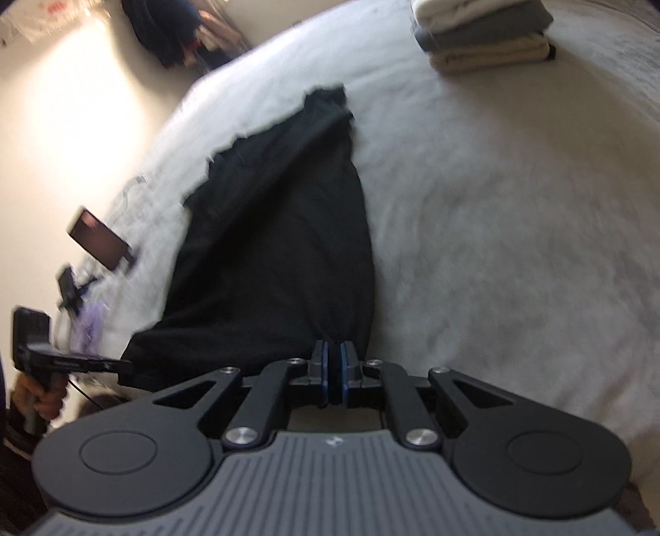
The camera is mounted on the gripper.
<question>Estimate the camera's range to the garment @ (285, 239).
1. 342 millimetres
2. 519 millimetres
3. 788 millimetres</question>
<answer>1. 342 millimetres</answer>
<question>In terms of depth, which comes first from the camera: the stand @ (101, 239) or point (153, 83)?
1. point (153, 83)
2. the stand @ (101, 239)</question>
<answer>2. the stand @ (101, 239)</answer>
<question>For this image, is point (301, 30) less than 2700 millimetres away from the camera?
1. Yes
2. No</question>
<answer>1. Yes</answer>
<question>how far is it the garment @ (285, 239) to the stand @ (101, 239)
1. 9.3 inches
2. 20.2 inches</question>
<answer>2. 20.2 inches</answer>
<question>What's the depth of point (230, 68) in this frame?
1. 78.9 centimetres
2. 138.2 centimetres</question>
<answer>2. 138.2 centimetres</answer>
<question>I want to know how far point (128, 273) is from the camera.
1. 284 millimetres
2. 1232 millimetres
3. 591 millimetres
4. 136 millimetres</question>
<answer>3. 591 millimetres</answer>
